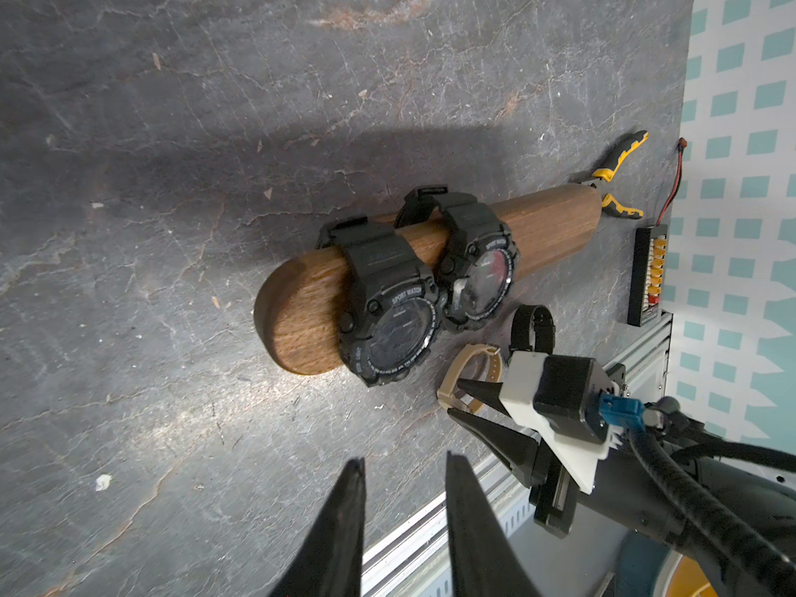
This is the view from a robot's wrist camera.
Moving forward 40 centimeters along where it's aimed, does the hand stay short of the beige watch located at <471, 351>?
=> No.
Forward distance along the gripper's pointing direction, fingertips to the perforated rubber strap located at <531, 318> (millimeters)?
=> 228 millimeters in the pointing direction.
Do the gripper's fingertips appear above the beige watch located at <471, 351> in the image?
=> No.
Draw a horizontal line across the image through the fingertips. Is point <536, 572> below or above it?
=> Point <536, 572> appears below the fingertips in the image.
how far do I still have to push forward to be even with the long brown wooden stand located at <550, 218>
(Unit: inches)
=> 6.0 inches along the approach axis.
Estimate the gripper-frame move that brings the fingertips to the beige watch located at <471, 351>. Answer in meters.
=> The gripper should go 0.061 meters right, 0.097 meters down and 0.186 meters forward.
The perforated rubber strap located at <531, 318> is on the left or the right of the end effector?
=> Right, I think.
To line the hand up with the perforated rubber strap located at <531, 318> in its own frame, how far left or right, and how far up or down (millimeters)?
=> Move 129 millimeters right and 89 millimeters down.
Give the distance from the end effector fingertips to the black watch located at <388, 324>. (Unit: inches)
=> The gap is 2.2 inches.
